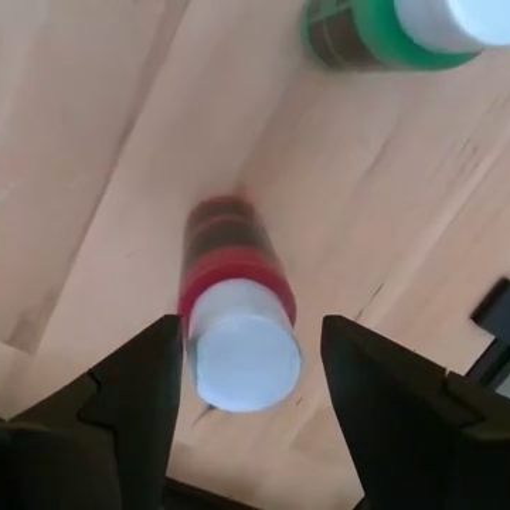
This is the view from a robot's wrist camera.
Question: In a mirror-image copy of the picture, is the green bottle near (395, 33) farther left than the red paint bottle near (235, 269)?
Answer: Yes.

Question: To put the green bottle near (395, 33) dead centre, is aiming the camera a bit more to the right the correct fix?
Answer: Yes.

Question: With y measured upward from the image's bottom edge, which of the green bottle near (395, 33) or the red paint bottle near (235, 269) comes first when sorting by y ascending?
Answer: The red paint bottle.

